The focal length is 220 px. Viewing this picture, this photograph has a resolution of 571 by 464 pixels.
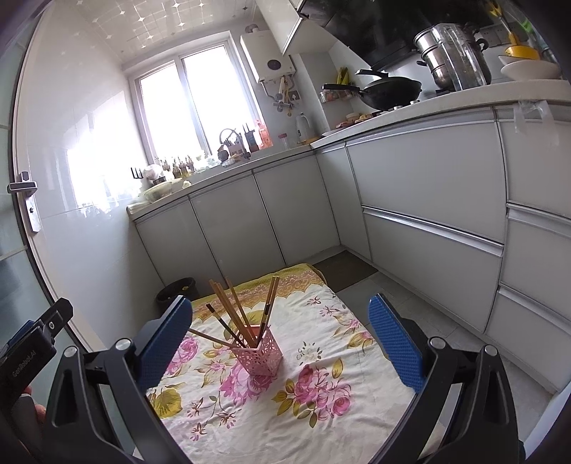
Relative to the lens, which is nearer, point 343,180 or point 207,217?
point 343,180

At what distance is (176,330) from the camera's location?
0.290 feet

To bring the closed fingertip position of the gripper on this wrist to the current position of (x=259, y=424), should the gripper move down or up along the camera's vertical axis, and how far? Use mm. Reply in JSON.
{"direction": "down", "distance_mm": 315}

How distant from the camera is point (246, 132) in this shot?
169.3 cm

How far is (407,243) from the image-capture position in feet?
2.505

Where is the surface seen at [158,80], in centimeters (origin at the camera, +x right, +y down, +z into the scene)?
(-119.4, -152.5, 149.1)

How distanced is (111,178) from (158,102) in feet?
3.620

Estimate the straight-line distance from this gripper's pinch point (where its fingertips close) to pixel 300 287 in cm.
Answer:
61.1

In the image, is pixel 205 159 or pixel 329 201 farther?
pixel 205 159

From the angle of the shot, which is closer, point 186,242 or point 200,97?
point 186,242

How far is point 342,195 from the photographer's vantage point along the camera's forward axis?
1175 mm

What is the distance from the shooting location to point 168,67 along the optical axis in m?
1.472

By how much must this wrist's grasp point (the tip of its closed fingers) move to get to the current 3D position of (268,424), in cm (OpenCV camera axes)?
(-2.4, 31.1, 16.5)

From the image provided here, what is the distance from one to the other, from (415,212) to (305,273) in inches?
17.96

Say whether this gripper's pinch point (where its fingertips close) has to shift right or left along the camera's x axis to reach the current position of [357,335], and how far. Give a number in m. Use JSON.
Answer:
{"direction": "right", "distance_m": 0.172}

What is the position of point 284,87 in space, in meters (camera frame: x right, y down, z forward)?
(0.031, -1.265, 1.565)

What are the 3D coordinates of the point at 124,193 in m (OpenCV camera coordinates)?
(-0.989, -0.272, 1.112)

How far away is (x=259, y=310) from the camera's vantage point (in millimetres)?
672

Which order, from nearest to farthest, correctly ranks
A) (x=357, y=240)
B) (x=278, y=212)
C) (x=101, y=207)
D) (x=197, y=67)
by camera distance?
1. (x=101, y=207)
2. (x=357, y=240)
3. (x=278, y=212)
4. (x=197, y=67)

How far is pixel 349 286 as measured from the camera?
1140mm

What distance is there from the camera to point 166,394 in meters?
0.395

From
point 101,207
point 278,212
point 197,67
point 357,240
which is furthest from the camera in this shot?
point 197,67

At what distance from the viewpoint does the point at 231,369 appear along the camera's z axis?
1.512 feet

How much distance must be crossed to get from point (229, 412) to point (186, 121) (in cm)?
206.9

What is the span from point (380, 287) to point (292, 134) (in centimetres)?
137.7

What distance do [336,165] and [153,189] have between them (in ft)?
3.763

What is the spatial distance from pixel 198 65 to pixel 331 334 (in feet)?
7.704
